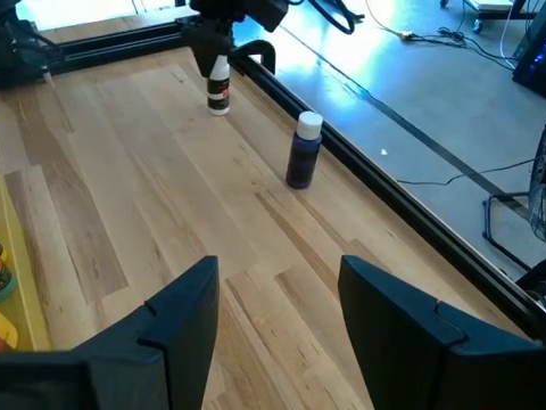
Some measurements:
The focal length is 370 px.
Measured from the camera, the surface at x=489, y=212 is 168.8 cm away.
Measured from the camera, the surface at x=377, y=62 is 257.1 cm away.
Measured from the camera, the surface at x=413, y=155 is 192.1 cm away.
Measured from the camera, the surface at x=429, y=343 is 6.4 cm away.
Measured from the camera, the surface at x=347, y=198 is 47.7 cm away.
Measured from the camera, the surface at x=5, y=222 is 32.4 cm away.
